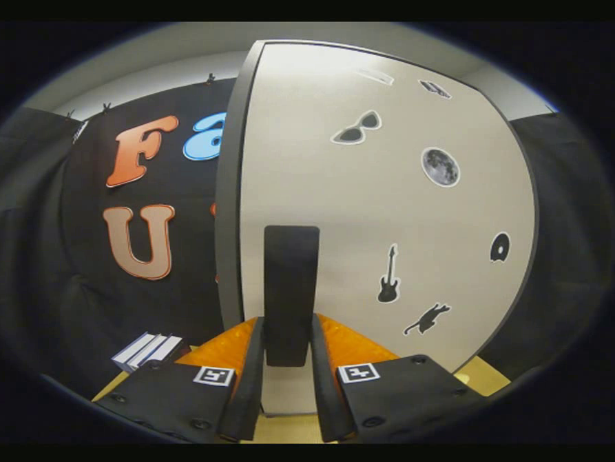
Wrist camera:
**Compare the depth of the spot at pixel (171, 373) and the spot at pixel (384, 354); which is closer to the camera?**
The spot at pixel (171, 373)

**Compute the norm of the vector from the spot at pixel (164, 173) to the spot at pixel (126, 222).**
Approx. 253 mm

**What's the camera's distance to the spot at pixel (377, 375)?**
Approx. 65 mm

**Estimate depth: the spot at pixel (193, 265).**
Approx. 669 mm

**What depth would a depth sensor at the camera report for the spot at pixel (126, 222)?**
Approx. 628 mm

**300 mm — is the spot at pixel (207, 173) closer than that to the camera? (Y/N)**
N

